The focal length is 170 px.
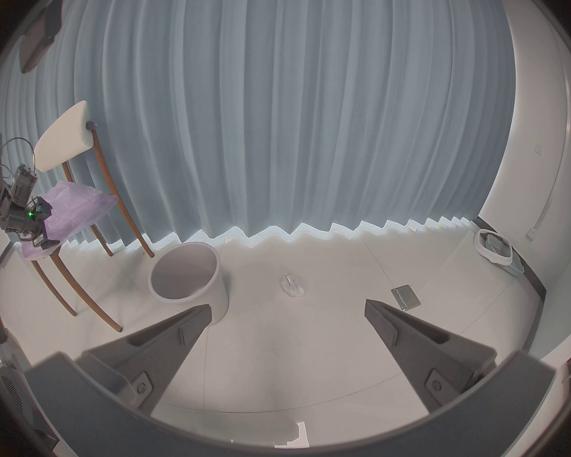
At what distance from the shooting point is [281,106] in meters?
0.55

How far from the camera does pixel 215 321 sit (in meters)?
0.50

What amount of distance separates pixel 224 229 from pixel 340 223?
0.63 m

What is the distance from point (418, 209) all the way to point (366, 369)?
94.3 centimetres

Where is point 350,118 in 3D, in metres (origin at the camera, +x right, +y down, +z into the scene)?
(0.249, -0.420, 0.531)

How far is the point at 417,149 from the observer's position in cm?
63.6

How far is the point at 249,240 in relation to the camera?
85.5cm

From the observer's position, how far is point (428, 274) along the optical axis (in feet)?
2.08

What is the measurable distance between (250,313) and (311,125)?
75.9cm

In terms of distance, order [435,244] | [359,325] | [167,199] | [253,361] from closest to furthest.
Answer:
1. [253,361]
2. [359,325]
3. [167,199]
4. [435,244]

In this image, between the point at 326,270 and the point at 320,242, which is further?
the point at 320,242

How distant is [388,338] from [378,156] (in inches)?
30.82

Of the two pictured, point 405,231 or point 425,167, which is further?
point 405,231

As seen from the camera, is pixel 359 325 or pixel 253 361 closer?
pixel 253 361

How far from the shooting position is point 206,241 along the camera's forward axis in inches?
32.98

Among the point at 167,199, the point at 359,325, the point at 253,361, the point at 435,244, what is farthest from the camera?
the point at 435,244

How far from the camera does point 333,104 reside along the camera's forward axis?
20.78 inches

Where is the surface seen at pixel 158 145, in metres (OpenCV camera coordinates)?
(-0.504, -0.323, 0.510)

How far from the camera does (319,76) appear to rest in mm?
473

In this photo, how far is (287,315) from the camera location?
54.7cm

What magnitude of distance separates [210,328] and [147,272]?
1.489ft

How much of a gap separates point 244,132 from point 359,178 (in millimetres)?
553

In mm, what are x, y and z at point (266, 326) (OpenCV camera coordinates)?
(-67, 333, 512)
